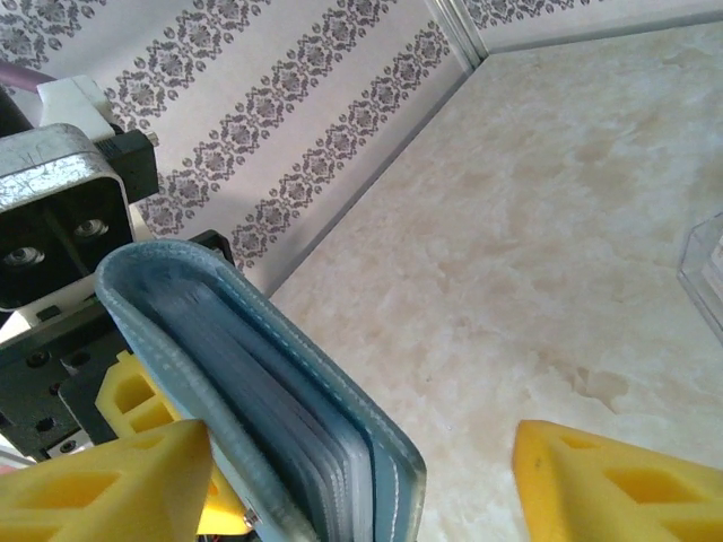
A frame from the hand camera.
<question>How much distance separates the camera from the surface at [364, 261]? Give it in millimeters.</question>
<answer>641 millimeters</answer>
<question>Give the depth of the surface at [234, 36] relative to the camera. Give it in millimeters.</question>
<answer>662 millimeters</answer>
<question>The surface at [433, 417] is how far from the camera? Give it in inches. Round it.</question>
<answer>16 inches</answer>
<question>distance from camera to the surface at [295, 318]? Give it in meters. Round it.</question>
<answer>0.66 meters</answer>
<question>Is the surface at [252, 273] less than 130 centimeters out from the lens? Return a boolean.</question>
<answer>True</answer>
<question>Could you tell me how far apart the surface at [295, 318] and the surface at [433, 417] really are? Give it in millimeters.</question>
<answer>308 millimeters</answer>
